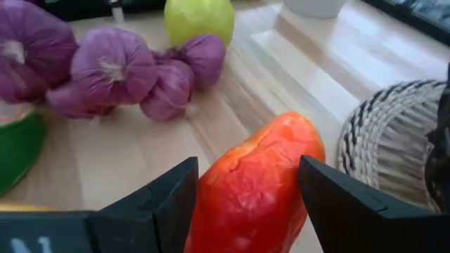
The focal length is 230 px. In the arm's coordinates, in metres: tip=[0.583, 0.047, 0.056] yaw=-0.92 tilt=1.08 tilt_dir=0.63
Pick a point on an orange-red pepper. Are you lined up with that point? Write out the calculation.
Orange-red pepper: pixel (254, 184)
Spot straight below the gripper: (248, 166)
Offset right in the image ≈ 0.002 m
Offset up in the image ≈ -0.010 m
Image right, in the arm's axes = (cos(yaw), sin(yaw)) = (cos(-0.92), sin(-0.92)) = (0.606, -0.796)
Image up, in the arm's axes = (-sin(yaw), cos(yaw)) = (0.796, 0.606)
Move = offset right · image right + offset up · image up = 0.002 · (0.606, -0.796) + (-0.010) · (0.796, 0.606) = (-0.007, -0.008) m
New position = tip + move = (0.583, 0.047) + (-0.007, -0.008) = (0.576, 0.039) m
Distance to move = √((-0.007)² + (-0.008)²) = 0.011 m
Lined up (within 0.02 m)? 0.011 < 0.02, so yes
